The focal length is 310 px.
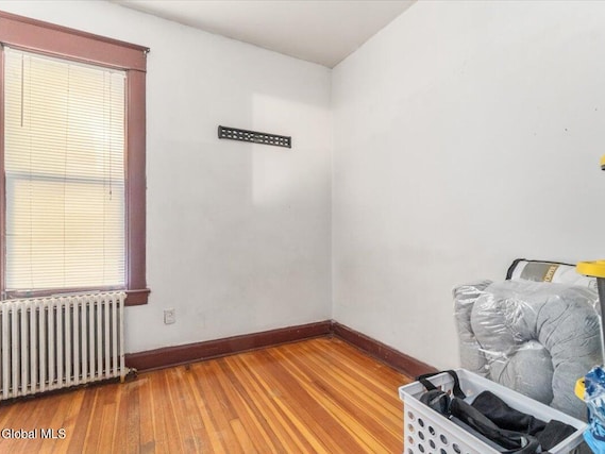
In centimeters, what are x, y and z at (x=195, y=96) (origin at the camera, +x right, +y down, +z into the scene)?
(-87, -106, 250)

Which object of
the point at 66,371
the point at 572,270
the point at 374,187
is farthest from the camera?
the point at 374,187

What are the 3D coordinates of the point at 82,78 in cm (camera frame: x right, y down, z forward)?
(-155, -105, 216)

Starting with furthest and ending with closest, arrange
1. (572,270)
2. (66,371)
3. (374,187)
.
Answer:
(374,187) > (66,371) > (572,270)

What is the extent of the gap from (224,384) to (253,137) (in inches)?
77.1

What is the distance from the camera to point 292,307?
115 inches

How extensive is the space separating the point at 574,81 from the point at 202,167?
2.33 metres

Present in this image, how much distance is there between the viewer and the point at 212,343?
2.52 metres

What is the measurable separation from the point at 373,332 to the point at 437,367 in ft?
2.03

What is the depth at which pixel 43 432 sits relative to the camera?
1606mm

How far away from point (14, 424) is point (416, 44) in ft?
11.2

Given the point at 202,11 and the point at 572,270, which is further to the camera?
the point at 202,11

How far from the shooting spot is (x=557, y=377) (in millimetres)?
1037

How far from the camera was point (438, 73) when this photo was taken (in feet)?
6.69

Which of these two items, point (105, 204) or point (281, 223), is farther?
point (281, 223)

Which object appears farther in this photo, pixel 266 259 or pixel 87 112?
pixel 266 259

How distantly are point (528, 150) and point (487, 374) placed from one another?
111 centimetres

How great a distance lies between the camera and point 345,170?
295cm

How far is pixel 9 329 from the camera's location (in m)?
1.86

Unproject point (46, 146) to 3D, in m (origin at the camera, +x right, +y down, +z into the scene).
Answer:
(-1.72, -0.54, 2.06)

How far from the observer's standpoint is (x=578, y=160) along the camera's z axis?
55.3 inches

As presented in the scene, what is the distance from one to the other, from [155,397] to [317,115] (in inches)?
105

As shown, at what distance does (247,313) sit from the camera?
106 inches
